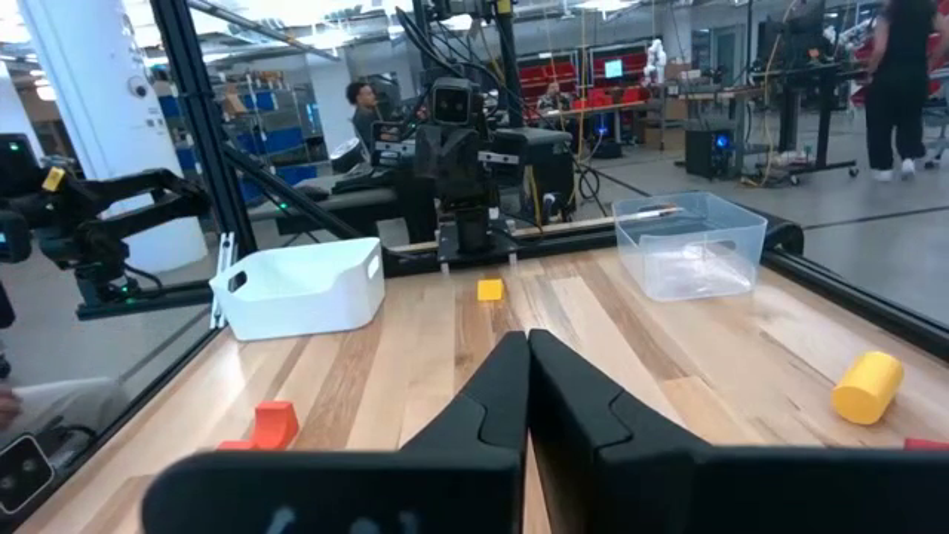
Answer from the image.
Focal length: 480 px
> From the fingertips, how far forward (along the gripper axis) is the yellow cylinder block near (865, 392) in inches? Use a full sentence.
The forward distance from the fingertips along the gripper's pointing direction to the yellow cylinder block near (865, 392) is 7.2 inches.
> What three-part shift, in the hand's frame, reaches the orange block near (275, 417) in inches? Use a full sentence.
Measured from the fingertips in the gripper frame, the orange block near (275, 417) lies 7.2 inches left, 7.7 inches down and 9.0 inches forward.
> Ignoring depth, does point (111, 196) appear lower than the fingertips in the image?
No.
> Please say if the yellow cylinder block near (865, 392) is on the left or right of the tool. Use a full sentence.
The side of the gripper that the yellow cylinder block near (865, 392) is on is the right.
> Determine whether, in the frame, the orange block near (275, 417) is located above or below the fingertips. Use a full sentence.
The orange block near (275, 417) appears below the fingertips in the frame.
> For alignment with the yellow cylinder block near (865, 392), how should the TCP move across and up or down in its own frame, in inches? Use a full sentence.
To center the yellow cylinder block near (865, 392) on the tool axis, the gripper moves 10.0 inches right and 5.4 inches down.
